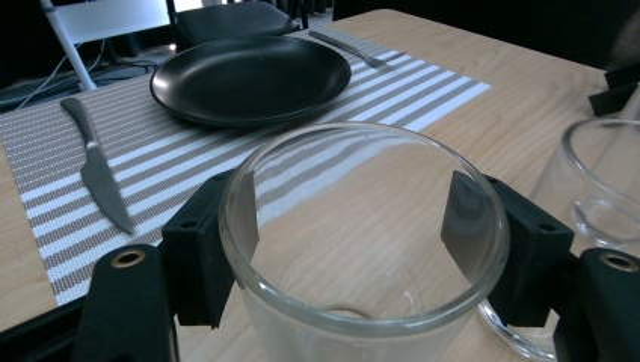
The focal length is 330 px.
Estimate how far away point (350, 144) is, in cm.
11.6
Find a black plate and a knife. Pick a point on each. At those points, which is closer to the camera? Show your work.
Black plate: pixel (248, 82), depth ≈ 37.8 cm
Knife: pixel (98, 180), depth ≈ 25.9 cm
Comparison: 25.9 < 37.8
Answer: knife
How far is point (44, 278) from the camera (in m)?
0.200
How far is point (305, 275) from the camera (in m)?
0.147
